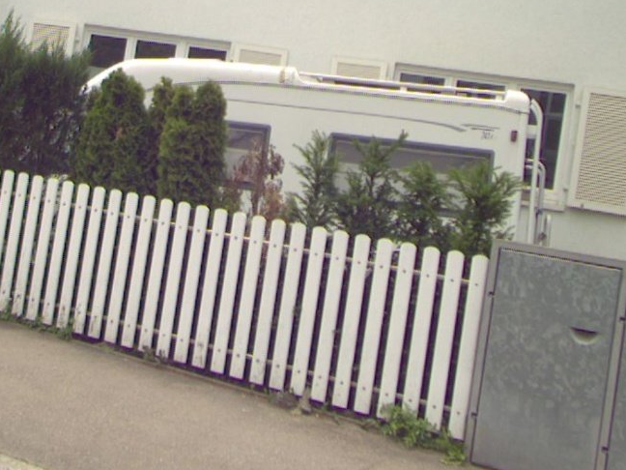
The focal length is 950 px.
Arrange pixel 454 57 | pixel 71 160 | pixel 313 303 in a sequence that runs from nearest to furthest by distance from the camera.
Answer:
pixel 313 303 < pixel 71 160 < pixel 454 57

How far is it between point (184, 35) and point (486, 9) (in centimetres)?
395

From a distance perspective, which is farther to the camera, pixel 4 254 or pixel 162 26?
pixel 162 26

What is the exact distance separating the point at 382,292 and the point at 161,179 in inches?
79.5

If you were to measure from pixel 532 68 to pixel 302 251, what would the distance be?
7.03 metres

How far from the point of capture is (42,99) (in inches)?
278

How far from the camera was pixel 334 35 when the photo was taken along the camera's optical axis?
12.5 meters

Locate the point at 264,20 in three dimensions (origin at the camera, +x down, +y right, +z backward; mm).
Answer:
(-2771, -669, -12678)

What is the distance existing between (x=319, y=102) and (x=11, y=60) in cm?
322

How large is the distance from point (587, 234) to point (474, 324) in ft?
22.6

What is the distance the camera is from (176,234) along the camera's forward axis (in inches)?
261

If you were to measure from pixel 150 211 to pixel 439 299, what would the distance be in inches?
79.7

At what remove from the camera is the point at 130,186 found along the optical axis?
6.83 metres

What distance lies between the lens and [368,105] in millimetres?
9116

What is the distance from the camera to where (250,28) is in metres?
12.7

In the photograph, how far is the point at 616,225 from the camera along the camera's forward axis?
12.1 m

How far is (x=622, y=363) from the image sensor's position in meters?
5.31

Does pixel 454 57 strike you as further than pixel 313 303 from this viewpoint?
Yes

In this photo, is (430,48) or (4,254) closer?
(4,254)

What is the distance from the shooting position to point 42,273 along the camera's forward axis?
22.2 ft

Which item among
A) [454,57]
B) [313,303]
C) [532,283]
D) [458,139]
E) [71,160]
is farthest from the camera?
[454,57]

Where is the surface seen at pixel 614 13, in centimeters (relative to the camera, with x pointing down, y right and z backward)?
(-263, 362, -1208)

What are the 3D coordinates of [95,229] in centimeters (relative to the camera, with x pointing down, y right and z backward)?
(-3, -154, -663)
